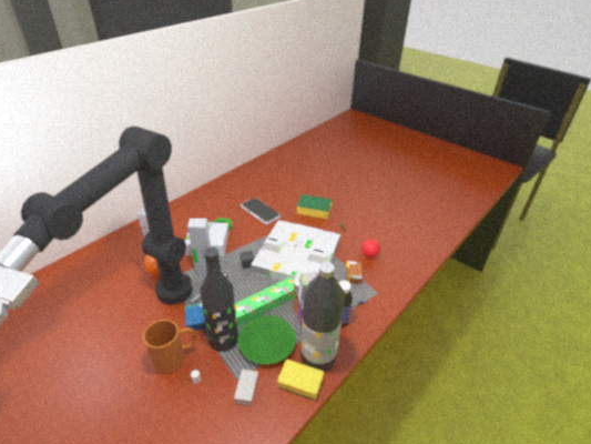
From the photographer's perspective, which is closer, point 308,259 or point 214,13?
point 308,259

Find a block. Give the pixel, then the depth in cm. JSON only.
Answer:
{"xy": [246, 387], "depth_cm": 93.5}

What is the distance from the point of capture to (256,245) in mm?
1345

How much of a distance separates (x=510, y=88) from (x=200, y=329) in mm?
2080

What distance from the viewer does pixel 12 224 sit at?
3.708 feet

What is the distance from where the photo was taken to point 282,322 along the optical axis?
1.09m

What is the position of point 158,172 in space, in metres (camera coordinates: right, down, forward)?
(-0.305, -0.109, 0.928)

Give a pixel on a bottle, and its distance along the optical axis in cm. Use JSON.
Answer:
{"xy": [218, 305], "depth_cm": 92.6}

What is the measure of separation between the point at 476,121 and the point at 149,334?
1.57m

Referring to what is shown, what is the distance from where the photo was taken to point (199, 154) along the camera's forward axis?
1.54 m

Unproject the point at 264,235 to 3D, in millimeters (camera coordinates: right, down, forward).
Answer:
(-103, 47, 1386)

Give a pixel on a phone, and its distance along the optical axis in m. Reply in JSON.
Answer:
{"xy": [261, 210], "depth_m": 1.482}

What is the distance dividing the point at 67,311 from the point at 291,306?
0.60 metres

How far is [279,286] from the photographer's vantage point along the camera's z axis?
115.6 centimetres

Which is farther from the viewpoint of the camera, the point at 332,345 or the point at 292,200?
the point at 292,200

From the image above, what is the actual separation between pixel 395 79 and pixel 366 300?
122.3 centimetres

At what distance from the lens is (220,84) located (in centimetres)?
147.7

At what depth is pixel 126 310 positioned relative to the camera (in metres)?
1.13

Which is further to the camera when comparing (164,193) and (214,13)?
(214,13)

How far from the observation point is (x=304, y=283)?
96.7cm
